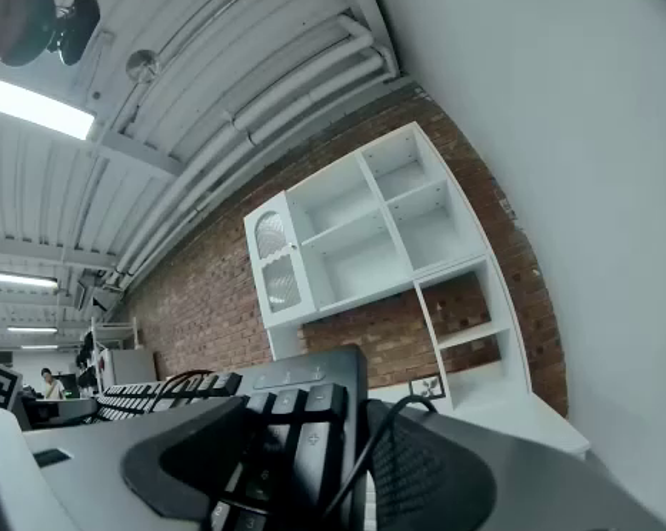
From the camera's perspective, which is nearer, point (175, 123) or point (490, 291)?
point (490, 291)

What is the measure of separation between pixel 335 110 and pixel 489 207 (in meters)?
1.197

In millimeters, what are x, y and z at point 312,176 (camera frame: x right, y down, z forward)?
(-96, -442, 1037)

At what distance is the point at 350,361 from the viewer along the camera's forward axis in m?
0.102

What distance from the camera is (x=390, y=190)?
1.125 m

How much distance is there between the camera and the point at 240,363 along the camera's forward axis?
54.59 inches

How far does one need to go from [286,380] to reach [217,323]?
69.24 inches

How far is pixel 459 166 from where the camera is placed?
106.3 cm

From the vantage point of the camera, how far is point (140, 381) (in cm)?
161.5

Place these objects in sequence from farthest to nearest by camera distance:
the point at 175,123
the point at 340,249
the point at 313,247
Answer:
the point at 175,123
the point at 340,249
the point at 313,247

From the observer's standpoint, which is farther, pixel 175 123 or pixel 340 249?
pixel 175 123

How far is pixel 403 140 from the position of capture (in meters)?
0.932

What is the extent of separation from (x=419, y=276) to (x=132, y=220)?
9.500ft

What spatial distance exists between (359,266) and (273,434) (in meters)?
1.045

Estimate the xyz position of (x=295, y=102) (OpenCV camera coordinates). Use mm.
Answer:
(-216, -1055, 1219)

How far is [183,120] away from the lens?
1.294m

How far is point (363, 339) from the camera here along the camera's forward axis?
3.569ft

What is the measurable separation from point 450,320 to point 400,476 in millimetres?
1056

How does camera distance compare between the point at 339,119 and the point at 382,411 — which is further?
the point at 339,119

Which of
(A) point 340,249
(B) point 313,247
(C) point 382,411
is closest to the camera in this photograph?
(C) point 382,411

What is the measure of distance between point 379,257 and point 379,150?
0.510 metres

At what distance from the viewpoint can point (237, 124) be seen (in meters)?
1.187

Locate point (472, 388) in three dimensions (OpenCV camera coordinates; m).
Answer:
(0.582, 0.481, 0.719)
